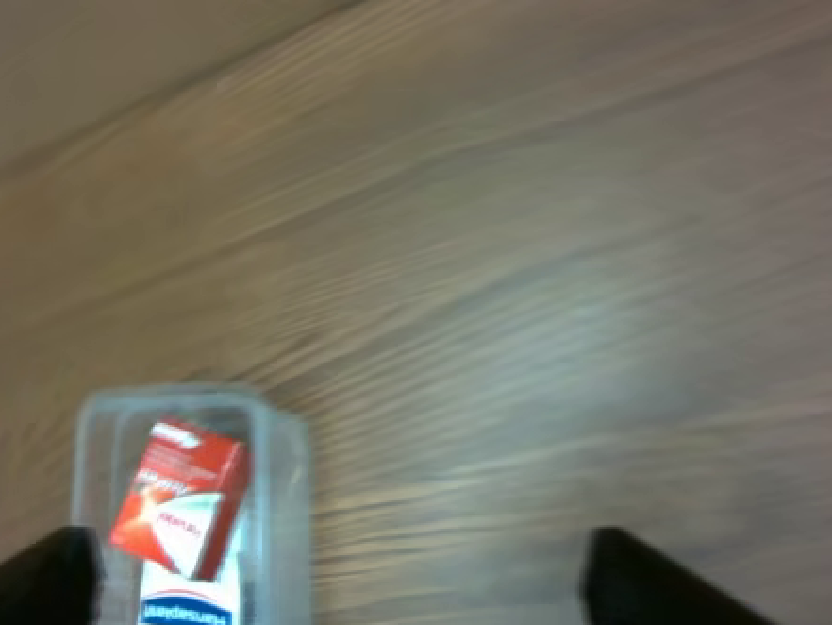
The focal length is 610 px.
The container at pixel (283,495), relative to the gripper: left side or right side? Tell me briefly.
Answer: Should be left.
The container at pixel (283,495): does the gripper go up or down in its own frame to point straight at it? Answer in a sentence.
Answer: It's down in the gripper's frame.
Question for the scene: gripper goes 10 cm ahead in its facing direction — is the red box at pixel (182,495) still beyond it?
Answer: yes
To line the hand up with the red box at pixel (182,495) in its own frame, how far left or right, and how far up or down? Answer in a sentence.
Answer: It's 9.7 cm left and 18.2 cm down.
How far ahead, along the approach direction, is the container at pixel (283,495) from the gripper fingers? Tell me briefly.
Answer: About 25.1 cm, forward only.
